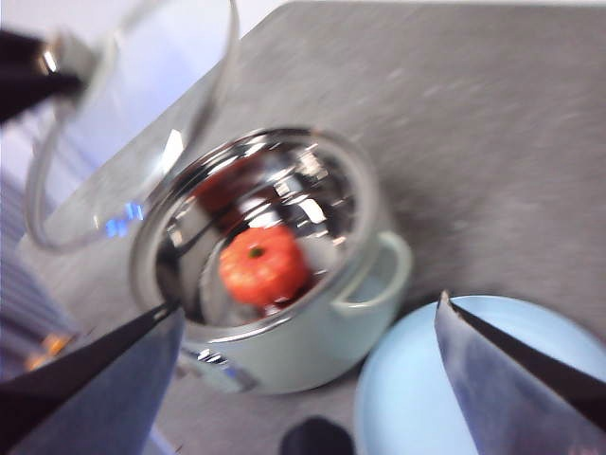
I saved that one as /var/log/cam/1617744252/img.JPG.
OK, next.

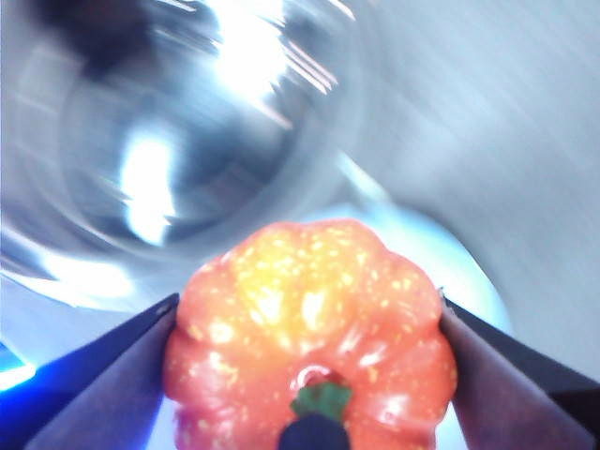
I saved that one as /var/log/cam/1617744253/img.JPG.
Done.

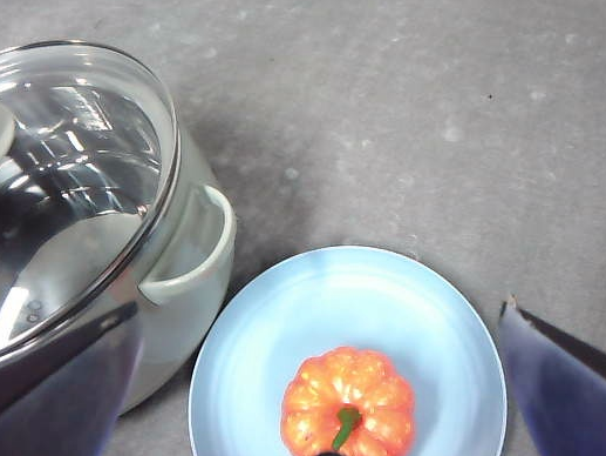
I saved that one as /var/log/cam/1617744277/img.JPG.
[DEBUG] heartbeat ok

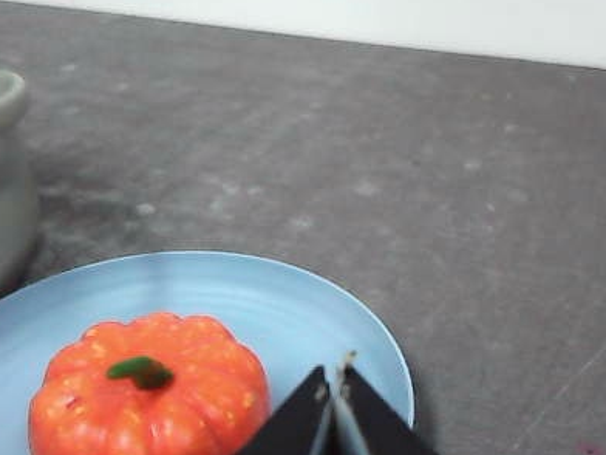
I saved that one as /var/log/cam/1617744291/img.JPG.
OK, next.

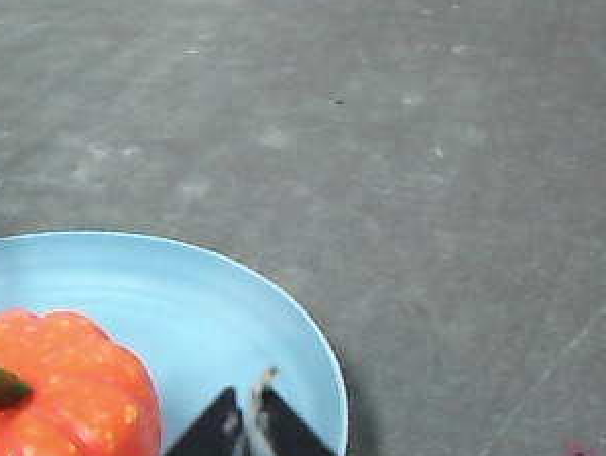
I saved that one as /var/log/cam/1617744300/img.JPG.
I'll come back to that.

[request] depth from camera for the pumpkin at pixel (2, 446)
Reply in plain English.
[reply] Roughly 22.0 cm.
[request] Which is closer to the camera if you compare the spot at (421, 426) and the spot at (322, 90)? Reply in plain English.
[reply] It looks like the spot at (421, 426) is nearer.
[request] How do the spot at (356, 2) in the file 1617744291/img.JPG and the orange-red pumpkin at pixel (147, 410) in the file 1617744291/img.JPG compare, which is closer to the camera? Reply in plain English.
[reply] The orange-red pumpkin at pixel (147, 410) in the file 1617744291/img.JPG sits closer.
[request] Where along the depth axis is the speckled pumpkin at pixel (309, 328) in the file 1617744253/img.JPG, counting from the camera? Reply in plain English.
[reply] Depth: 10.5 cm.
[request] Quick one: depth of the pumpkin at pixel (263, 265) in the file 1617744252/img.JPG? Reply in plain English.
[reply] 37.4 cm or so.
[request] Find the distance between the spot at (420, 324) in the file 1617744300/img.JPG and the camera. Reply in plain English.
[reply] The spot at (420, 324) in the file 1617744300/img.JPG sits about 34.8 cm away.
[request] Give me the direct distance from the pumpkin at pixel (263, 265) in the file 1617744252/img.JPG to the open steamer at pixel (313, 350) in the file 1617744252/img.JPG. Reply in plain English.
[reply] Straight line: 8.7 cm.
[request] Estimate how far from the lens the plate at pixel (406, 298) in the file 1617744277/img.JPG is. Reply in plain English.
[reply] Roughly 37.9 cm.
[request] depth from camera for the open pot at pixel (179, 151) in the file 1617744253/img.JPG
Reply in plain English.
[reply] It's 32.1 cm away.
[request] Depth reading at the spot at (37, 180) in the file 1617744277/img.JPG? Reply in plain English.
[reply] It's about 41.8 cm away.
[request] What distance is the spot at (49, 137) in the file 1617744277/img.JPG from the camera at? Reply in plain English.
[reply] Around 40.7 cm.
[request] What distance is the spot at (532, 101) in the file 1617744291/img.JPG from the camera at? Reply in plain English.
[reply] The camera is 61.5 cm from the spot at (532, 101) in the file 1617744291/img.JPG.
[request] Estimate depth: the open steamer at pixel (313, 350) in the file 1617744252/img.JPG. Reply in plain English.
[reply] About 33.2 cm.
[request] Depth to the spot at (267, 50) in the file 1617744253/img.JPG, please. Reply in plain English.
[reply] The spot at (267, 50) in the file 1617744253/img.JPG sits about 31.3 cm away.
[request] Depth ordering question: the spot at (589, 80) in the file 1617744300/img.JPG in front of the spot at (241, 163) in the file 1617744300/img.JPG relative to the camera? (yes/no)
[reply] No.
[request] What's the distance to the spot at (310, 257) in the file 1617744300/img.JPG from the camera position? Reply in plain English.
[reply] I'd estimate 38.6 cm.
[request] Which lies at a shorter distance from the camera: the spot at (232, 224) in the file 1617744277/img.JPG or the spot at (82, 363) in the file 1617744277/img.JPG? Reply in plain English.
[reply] That would be the spot at (82, 363) in the file 1617744277/img.JPG.
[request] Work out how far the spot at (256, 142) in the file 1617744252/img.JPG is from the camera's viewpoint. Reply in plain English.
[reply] Maybe 43.6 cm.
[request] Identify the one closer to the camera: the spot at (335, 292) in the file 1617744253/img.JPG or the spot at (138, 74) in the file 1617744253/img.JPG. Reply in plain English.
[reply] The spot at (335, 292) in the file 1617744253/img.JPG, I think.
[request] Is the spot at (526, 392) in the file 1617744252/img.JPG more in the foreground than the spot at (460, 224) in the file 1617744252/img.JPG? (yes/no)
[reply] Yes.
